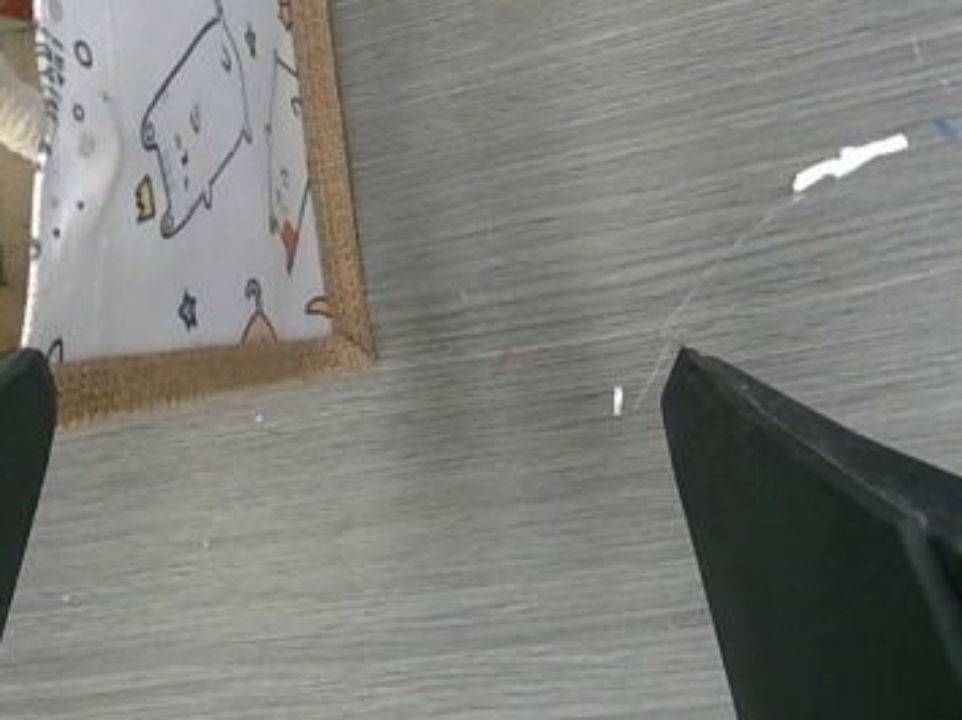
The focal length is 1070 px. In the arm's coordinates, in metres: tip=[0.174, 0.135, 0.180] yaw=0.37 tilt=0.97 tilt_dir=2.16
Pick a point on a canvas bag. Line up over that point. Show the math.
Canvas bag: pixel (158, 110)
Where the gripper would land: (545, 347)
Error right in the image: about -0.062 m
Error up in the image: about 0.053 m
Image right, in the arm's axes = (cos(yaw), sin(yaw)) = (cos(0.37), sin(0.37)) = (0.932, 0.362)
Image up, in the arm's axes = (-sin(yaw), cos(yaw)) = (-0.362, 0.932)
Move = error right * image right + error up * image up = -0.062 * (0.932, 0.362) + 0.053 * (-0.362, 0.932) = (-0.077, 0.027) m
Goal = tip + move = (0.174, 0.135) + (-0.077, 0.027) = (0.097, 0.162) m
Length of the move = sqrt((-0.077)^2 + 0.027^2) = 0.082 m
Lined up to begin with (within 0.02 m)? 0.082 >= 0.02, so no
